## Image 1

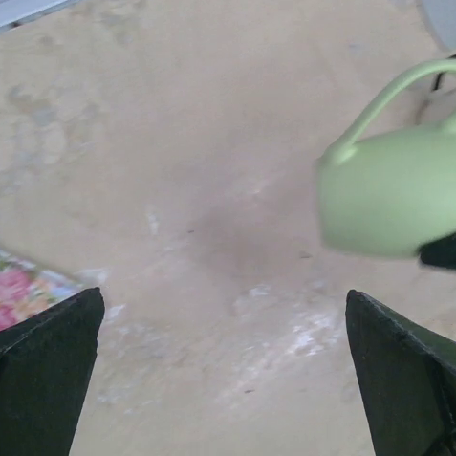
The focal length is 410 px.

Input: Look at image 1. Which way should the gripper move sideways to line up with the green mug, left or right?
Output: right
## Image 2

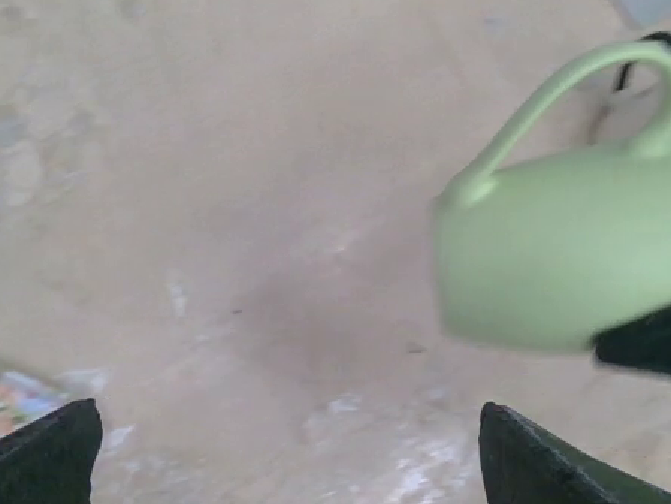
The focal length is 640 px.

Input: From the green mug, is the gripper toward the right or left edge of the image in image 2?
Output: left
